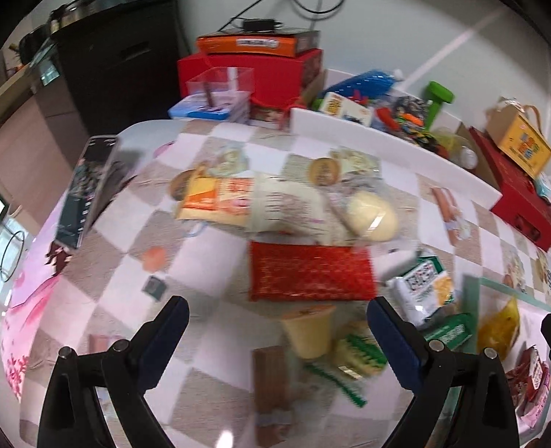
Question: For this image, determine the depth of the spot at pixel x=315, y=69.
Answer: 0.445 metres, roughly.

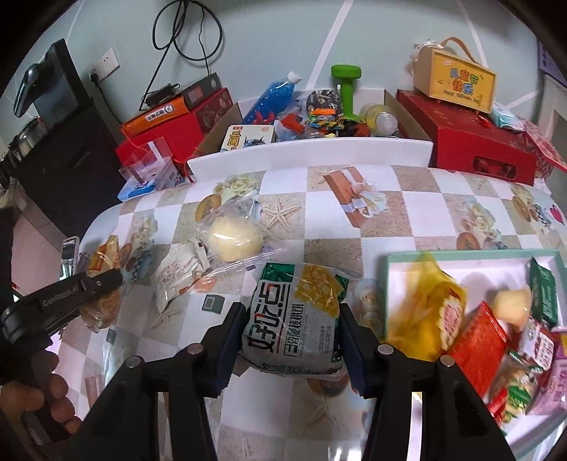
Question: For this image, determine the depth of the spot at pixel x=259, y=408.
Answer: 0.151 metres, roughly.

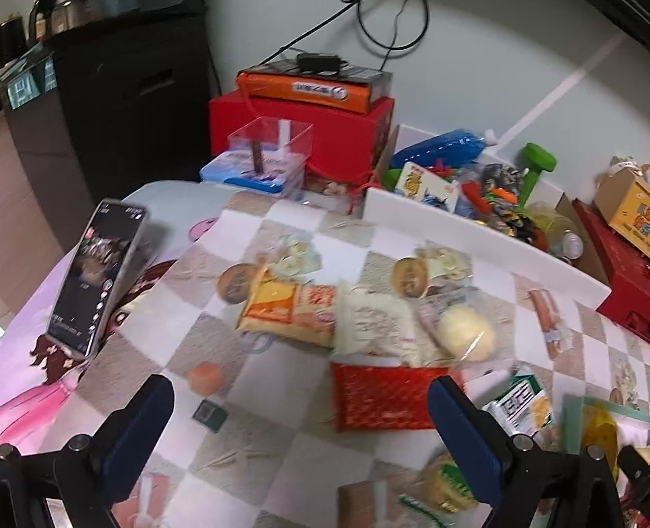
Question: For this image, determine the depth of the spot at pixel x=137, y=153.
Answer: 0.398 metres, roughly.

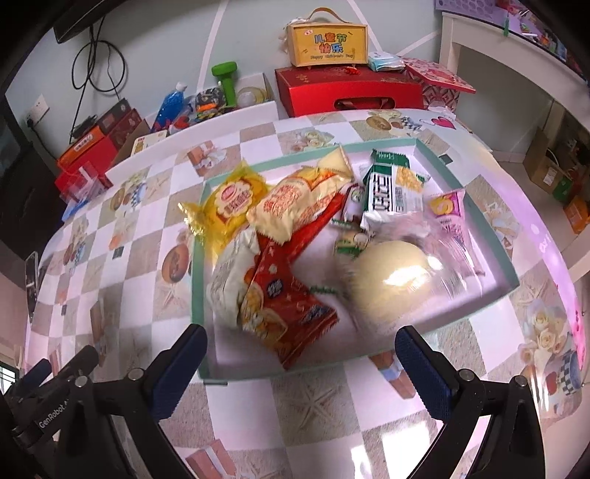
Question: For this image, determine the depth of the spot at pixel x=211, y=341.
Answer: 0.186 metres, roughly.

